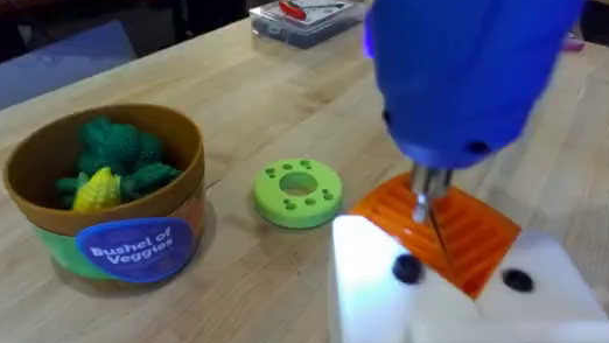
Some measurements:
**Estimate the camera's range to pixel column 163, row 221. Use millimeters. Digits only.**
298

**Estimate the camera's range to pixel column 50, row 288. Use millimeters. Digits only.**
339

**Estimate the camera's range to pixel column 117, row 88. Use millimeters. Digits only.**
602

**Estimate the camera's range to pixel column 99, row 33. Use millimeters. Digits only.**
1527

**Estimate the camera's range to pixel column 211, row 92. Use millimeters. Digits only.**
601

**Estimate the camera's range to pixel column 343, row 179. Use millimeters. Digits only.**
457

